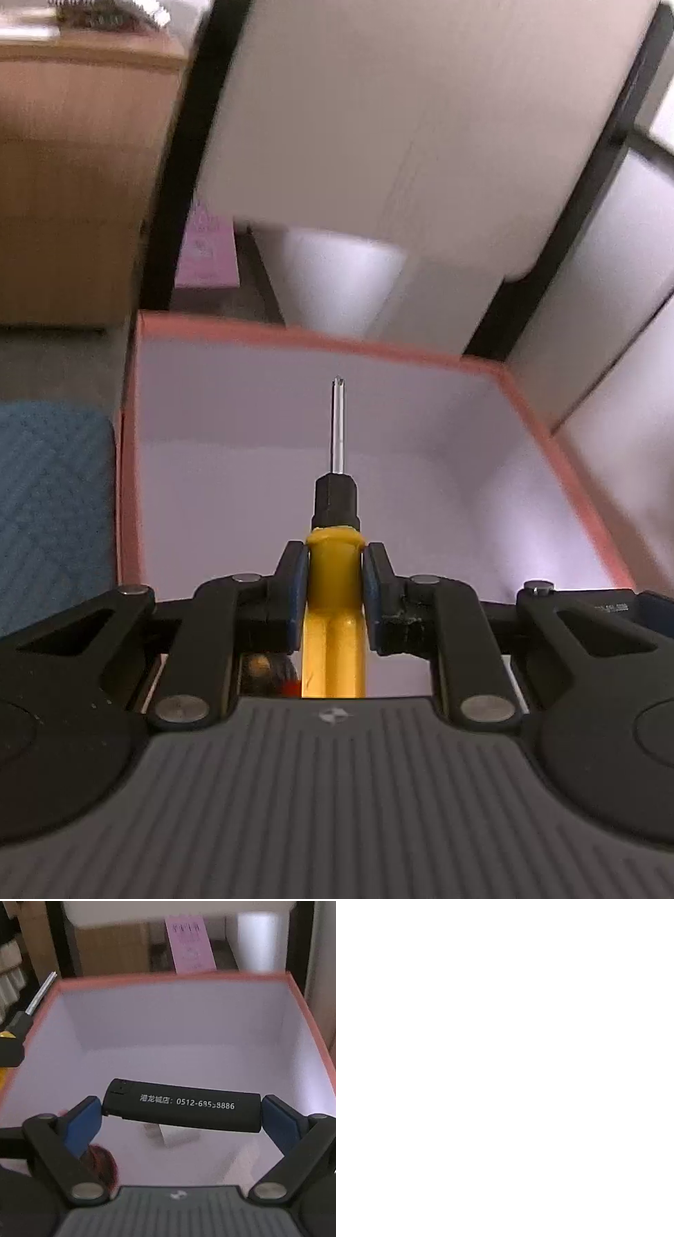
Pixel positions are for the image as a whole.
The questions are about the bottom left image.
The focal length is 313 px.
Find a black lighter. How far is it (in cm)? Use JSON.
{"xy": [181, 1106], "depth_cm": 14.8}
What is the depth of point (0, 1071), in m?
0.176
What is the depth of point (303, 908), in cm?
36.9
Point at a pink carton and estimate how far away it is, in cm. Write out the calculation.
Location: (189, 944)
Edge pixels: (170, 948), (208, 939)
Span in the image = sqrt((208 - 170)^2 + (948 - 939)^2) = 39 px
True span ≈ 15.8 cm
Depth = focal length * true span / span in the image = 313 * 15.8 / 39 = 126.8 cm
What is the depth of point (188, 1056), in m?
0.439
